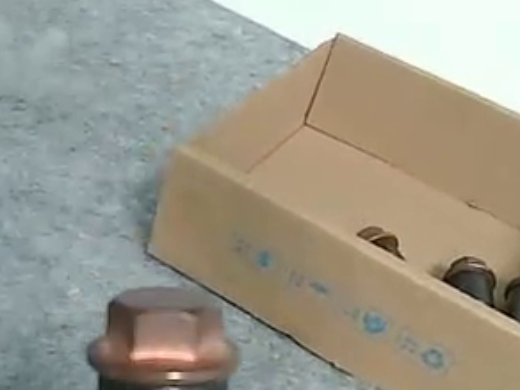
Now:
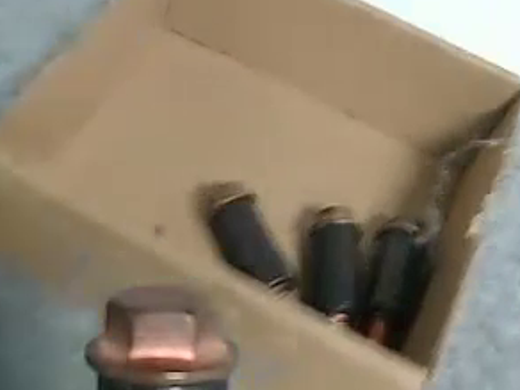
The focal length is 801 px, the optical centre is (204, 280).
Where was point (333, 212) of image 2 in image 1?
[468, 260]
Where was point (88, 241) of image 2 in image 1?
[266, 232]
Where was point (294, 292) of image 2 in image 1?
hidden
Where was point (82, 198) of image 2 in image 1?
[268, 191]
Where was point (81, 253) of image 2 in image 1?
[255, 248]
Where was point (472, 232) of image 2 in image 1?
out of view
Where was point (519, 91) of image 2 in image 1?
out of view
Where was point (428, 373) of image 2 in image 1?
out of view
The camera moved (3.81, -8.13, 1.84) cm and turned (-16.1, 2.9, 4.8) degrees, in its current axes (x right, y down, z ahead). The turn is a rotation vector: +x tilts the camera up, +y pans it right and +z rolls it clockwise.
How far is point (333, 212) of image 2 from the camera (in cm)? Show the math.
Same point in image 1: (468, 260)
Lens distortion: small
Corrected for the turn = (468, 260) rotated by (16.1, -2.9, -4.8) degrees = (424, 8)
Shift in y = 8 - 212 = -204 px
Pixels from centre = 8 - 280 = -272 px
Depth = (focal length * move down - pixels from centre * move ahead) / shift = (801 * (-8.13) - (-272) * 1.84) / (-204) = (-6512.13 - (-500.48)) / (-204) = -6011.65 / (-204) = 29.5 cm
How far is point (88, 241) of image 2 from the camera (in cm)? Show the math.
Same point in image 1: (266, 232)
Lens distortion: small
Corrected for the turn = (266, 232) rotated by (16.1, -2.9, -4.8) degrees = (213, -7)
Shift in y = -7 - 241 = -248 px
Pixels from centre = -7 - 280 = -287 px
Depth = (focal length * move down - pixels from centre * move ahead) / shift = (801 * (-8.13) - (-287) * 1.84) / (-248) = (-6512.13 - (-528.08)) / (-248) = -5984.05 / (-248) = 24.1 cm
